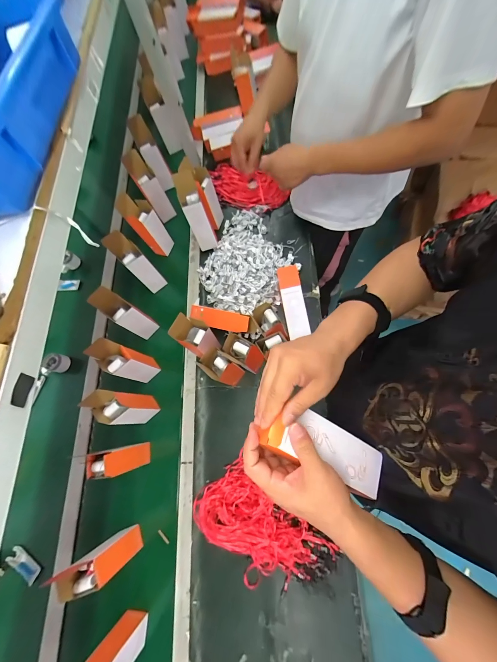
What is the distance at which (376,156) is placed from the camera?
48.8 centimetres

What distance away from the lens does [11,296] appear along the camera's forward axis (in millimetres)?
317

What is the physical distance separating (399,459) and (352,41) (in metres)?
0.68

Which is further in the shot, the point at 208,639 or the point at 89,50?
the point at 208,639

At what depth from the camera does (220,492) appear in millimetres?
682

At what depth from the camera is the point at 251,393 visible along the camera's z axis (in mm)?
781

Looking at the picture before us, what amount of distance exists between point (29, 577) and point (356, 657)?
850mm

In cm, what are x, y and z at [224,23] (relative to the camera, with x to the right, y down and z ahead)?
(-9.9, -128.4, 106.1)

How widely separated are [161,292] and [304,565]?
911 millimetres

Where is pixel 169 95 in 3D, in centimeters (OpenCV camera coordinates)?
(-27.2, -81.0, 87.5)

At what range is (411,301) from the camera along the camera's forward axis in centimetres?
38.3

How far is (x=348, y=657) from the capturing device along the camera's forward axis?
22.28 inches

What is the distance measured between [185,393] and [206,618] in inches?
21.51

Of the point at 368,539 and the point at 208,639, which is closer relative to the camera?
the point at 368,539

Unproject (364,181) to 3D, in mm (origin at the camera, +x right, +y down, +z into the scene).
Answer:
(285, -367, 626)

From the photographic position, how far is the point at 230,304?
829 millimetres

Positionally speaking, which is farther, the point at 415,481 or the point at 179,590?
the point at 179,590

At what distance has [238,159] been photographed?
69.6 cm

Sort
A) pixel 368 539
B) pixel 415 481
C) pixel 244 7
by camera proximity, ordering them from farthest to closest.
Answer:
1. pixel 244 7
2. pixel 415 481
3. pixel 368 539

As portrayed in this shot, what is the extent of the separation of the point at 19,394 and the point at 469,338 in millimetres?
497

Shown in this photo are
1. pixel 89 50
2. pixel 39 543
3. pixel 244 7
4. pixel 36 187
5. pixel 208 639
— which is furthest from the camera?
pixel 244 7

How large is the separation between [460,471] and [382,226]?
4.607 feet

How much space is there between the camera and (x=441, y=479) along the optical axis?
0.27m
